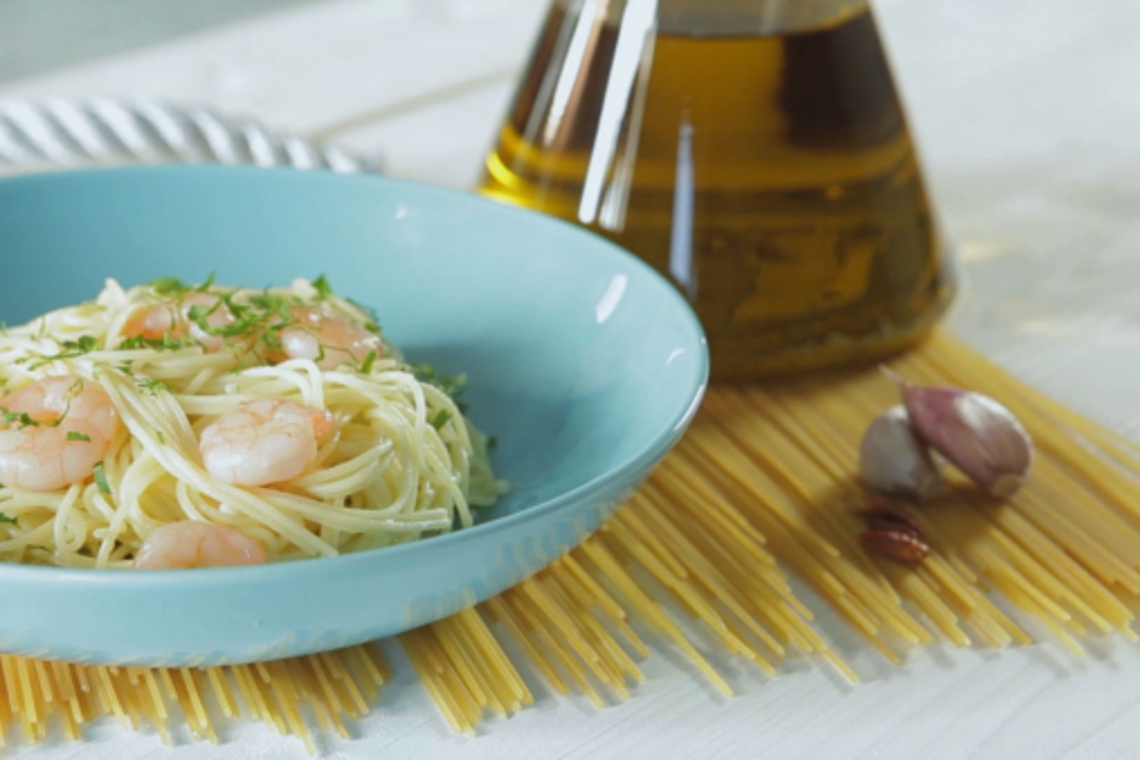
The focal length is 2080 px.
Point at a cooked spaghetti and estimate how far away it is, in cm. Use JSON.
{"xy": [163, 439], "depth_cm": 45.7}
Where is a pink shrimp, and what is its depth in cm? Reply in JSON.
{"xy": [50, 437], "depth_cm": 44.3}
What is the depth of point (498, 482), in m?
0.493
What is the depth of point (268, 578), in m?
0.377
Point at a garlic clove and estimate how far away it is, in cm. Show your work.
Pixel: (972, 435)
Endpoints: (898, 381), (1026, 475)
Apparent size = sqrt((1026 - 898)^2 + (475 - 381)^2) = 159 px
Actual size: about 3.8 cm
Distance from the camera = focal length * actual size / apparent size = 2080 * 3.8 / 159 = 49.7 cm
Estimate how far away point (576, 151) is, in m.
0.548
